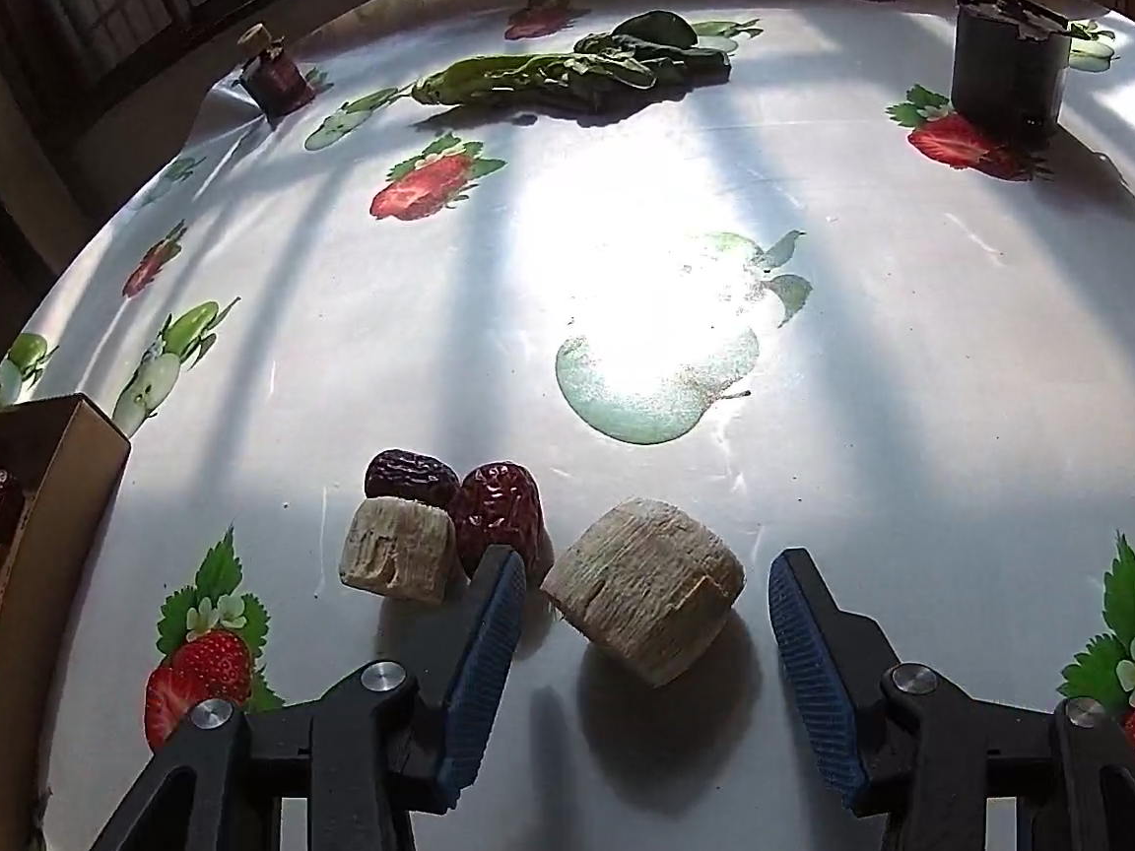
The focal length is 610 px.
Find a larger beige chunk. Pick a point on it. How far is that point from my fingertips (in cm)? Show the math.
Where the fingertips would meet: pixel (648, 569), depth ≈ 12.9 cm
Larger beige chunk: pixel (643, 590), depth ≈ 10.7 cm
Forward = object depth - fingertip depth = 10.7 - 12.9 = -2.2 cm
Right of the fingertips ≈ -0.1 cm
Down from the fingertips ≈ -0.2 cm
Straight-line distance = √(forward² + right² + down²) = √((-2.2)² + (-0.1)² + (-0.2)²) = 2.2 cm
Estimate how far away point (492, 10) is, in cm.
46.0
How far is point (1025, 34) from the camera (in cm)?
18.7
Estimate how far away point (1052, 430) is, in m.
0.138
